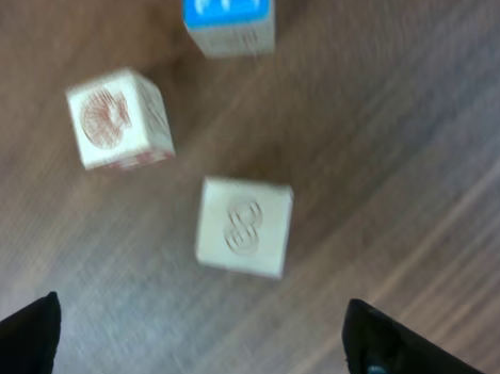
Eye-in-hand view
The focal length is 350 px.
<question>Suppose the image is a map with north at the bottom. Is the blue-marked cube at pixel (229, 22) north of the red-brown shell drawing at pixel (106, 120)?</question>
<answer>no</answer>
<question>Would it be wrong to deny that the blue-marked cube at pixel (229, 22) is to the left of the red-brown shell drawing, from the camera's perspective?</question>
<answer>no</answer>
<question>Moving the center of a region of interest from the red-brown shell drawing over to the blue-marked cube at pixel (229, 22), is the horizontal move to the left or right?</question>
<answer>right</answer>
